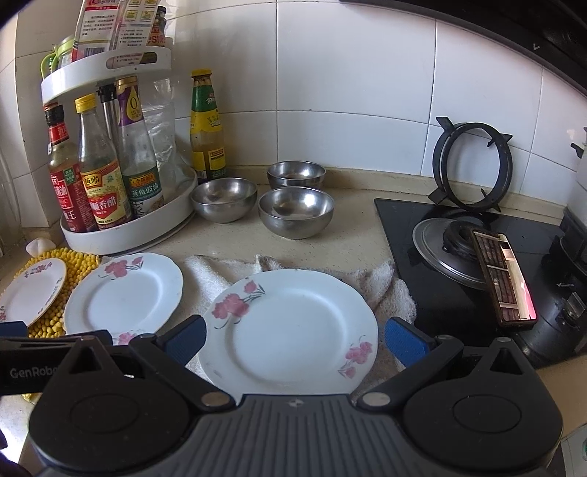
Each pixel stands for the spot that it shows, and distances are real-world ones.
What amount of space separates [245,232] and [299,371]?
263mm

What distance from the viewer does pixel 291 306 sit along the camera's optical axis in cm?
29.4

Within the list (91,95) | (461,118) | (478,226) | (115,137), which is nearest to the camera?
(91,95)

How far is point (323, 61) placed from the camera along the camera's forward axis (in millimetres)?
441

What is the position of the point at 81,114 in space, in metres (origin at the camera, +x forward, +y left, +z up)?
(0.255, 0.293, 0.190)

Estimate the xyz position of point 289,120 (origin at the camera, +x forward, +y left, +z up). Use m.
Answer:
(0.521, 0.011, 0.275)

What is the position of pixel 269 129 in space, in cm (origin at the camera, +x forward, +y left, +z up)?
(53.5, 5.2, 26.0)

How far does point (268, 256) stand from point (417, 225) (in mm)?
263

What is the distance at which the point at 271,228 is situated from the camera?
39.3 cm

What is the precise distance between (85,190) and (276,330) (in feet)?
1.113

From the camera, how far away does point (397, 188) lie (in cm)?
57.1

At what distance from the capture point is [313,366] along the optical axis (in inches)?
9.21

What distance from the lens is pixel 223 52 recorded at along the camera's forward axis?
43.7cm

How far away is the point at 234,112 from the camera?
0.518 metres

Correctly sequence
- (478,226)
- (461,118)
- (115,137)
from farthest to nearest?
(461,118) → (478,226) → (115,137)

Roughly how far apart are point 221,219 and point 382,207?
0.972 feet

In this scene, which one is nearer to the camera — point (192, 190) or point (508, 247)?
point (508, 247)

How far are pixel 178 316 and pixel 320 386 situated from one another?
175 mm

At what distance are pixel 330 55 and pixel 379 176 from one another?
0.917ft

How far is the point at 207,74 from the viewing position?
0.416 metres

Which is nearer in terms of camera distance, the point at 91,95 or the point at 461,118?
the point at 91,95

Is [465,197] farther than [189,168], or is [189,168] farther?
[465,197]

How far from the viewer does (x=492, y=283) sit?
289mm
